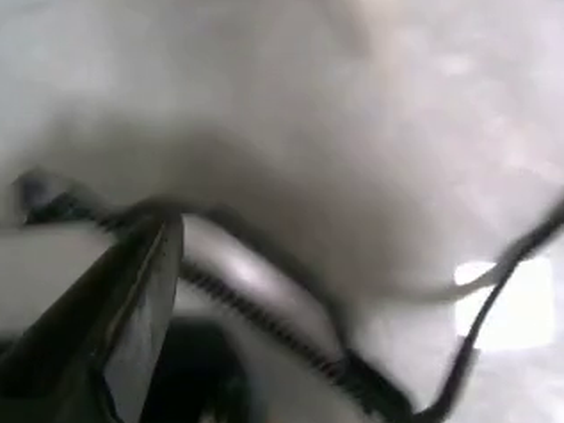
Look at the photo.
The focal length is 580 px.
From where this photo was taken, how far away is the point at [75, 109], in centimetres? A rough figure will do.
The distance between the lens and the point at [75, 109] is 80 centimetres.
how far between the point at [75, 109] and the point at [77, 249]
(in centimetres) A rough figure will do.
As the crow flies, the point at [75, 109] to the point at [77, 249] is 32 centimetres.
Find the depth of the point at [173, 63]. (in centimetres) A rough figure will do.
From the lens, the point at [173, 63] is about 77 centimetres away.
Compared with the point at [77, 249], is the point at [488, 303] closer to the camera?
no
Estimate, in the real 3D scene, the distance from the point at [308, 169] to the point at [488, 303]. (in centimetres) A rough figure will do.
The vector from the point at [308, 169] to the point at [488, 303] has a length of 29 centimetres.
